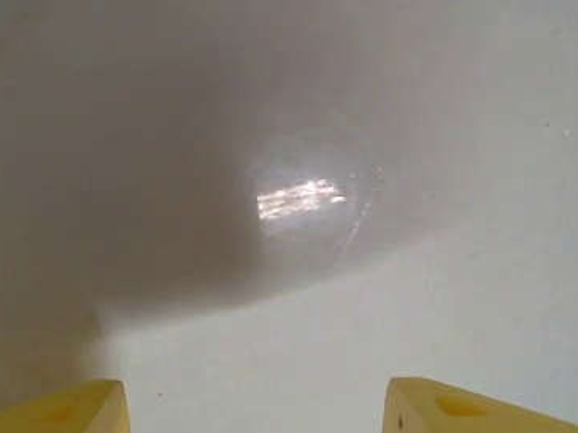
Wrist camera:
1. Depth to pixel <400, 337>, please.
~0.130 meters
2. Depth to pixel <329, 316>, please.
~0.118 meters
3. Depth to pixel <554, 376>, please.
~0.161 meters
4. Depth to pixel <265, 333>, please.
~0.113 meters
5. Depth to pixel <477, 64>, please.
~0.109 meters
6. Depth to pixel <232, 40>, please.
~0.087 meters
